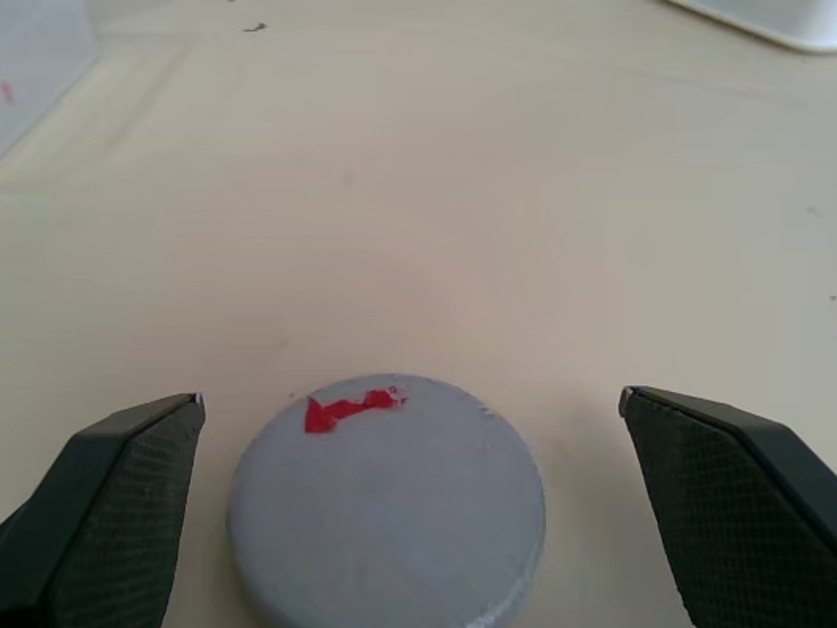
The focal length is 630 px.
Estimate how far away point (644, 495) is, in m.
0.10
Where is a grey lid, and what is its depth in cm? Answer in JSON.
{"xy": [389, 520], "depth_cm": 8.9}
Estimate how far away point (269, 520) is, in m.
0.09
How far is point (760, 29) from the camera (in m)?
0.26
